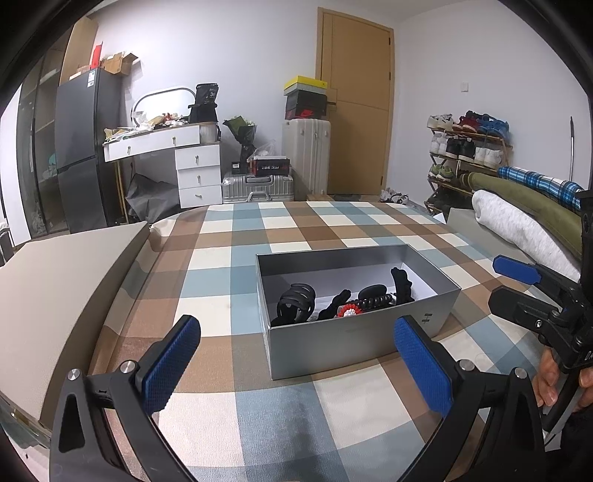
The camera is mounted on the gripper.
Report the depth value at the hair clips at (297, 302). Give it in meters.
0.184 m
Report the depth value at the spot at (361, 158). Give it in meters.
2.198 m
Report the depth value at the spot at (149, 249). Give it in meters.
0.319 m
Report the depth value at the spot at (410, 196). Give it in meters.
2.023 m
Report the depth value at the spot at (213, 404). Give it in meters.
0.139 m
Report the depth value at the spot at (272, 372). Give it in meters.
0.157 m
